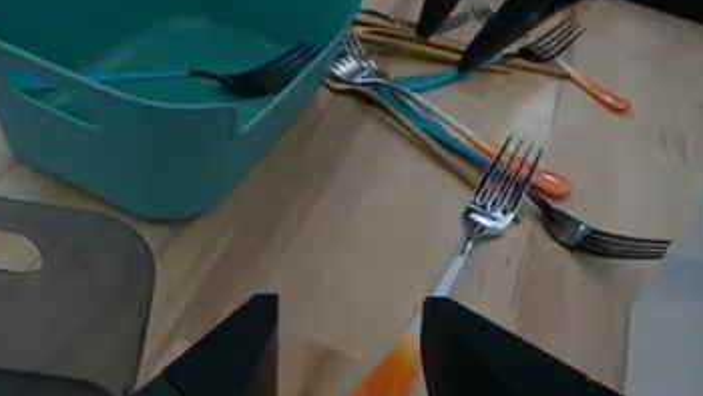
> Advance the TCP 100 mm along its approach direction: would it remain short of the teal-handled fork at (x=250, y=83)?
yep
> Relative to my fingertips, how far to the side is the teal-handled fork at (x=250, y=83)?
4.2 cm to the left to line up with the teal-handled fork at (x=250, y=83).
